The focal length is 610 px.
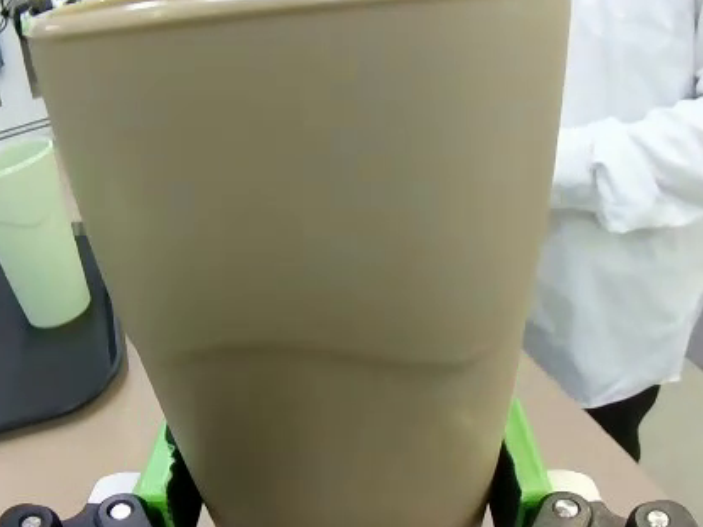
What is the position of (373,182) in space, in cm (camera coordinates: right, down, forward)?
(0.2, -0.8, 6.3)

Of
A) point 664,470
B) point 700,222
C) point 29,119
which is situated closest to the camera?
point 700,222

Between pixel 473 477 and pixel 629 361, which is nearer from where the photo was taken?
pixel 473 477

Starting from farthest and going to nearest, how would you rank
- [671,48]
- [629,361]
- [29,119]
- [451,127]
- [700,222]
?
1. [29,119]
2. [629,361]
3. [700,222]
4. [671,48]
5. [451,127]

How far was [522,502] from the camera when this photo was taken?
10.1 cm

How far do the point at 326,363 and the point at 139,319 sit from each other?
1.04 inches

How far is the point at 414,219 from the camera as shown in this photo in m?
0.067

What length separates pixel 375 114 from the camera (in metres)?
0.059

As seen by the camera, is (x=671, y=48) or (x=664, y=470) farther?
(x=664, y=470)

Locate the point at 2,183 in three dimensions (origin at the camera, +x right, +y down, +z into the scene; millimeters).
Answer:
(-275, -62, 428)

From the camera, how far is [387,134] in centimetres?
6.0

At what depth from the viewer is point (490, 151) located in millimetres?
66

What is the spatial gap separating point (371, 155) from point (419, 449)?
0.162 ft

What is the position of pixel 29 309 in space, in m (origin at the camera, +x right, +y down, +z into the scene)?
(-0.291, 0.042, 0.504)

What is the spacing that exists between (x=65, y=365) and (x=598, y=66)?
573 millimetres

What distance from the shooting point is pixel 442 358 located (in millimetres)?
81

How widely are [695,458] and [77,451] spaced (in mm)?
1458

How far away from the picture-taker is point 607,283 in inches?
25.13

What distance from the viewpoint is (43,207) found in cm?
46.0

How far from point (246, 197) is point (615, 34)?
0.598 metres

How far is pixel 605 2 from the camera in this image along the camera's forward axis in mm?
539

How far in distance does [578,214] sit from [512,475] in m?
0.562

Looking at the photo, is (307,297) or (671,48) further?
(671,48)
